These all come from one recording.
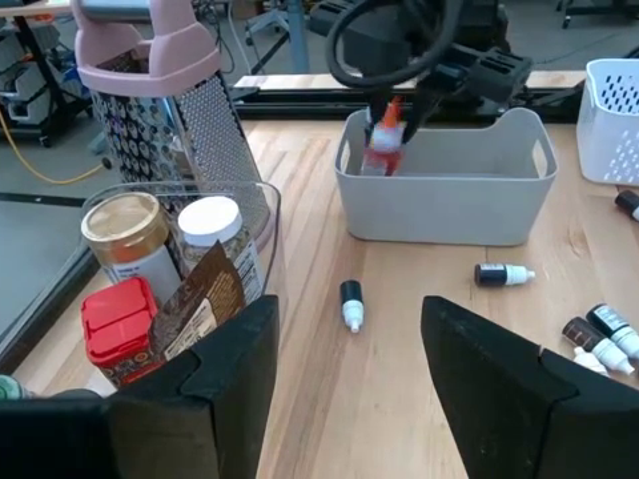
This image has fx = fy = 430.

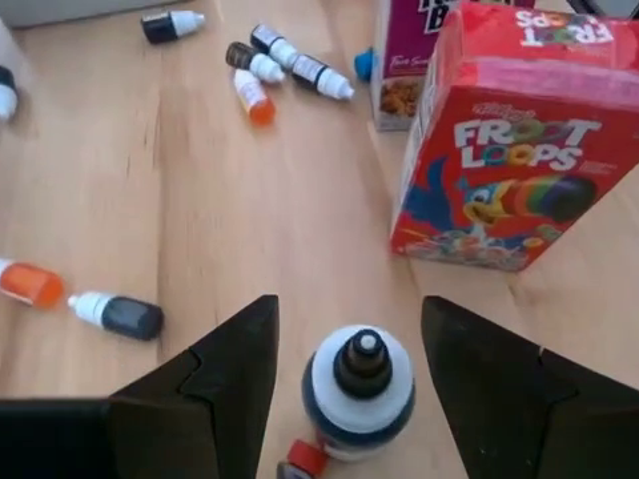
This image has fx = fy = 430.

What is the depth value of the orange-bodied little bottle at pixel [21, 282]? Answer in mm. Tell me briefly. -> Estimated at 216 millimetres.
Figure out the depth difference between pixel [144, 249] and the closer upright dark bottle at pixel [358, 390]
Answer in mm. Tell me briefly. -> 136 millimetres behind.
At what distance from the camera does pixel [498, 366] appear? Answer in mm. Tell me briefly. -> Depth: 70 millimetres.
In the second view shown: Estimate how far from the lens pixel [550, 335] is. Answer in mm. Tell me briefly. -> It's 212 millimetres away.
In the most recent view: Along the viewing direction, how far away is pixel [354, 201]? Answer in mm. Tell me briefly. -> 256 millimetres, roughly.
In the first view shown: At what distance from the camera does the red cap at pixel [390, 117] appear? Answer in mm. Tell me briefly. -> I'd say 367 millimetres.
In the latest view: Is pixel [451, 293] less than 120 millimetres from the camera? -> No
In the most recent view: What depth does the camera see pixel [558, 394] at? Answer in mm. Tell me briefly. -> It's 60 millimetres away.
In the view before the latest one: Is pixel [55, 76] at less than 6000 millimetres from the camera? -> Yes
